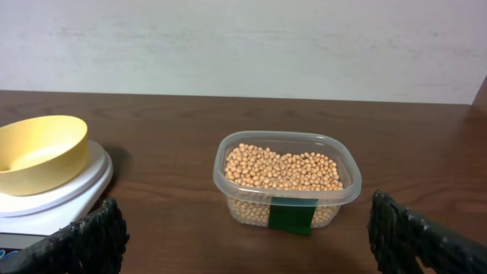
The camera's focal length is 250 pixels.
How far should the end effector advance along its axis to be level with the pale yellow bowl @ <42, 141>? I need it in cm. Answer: 22.5cm in the pointing direction.
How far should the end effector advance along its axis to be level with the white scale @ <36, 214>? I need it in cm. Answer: 14.0cm in the pointing direction.
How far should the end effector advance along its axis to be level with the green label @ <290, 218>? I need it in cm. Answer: 13.8cm in the pointing direction.
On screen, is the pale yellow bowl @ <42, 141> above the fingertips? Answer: Yep.
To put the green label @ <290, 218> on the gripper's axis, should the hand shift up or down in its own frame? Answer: In the end effector's frame, the vertical direction toward the green label @ <290, 218> is down.
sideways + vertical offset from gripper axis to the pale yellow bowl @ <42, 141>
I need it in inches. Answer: Move 10.6in to the left and 2.9in down.
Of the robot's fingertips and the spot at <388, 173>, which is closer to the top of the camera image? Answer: The spot at <388, 173> is closer to the top edge than the robot's fingertips.
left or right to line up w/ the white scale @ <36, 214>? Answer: My answer: left.
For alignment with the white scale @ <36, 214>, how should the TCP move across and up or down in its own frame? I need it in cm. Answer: Move the gripper 23.2cm to the left and 12.4cm down.
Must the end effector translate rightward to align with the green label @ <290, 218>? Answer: Yep.
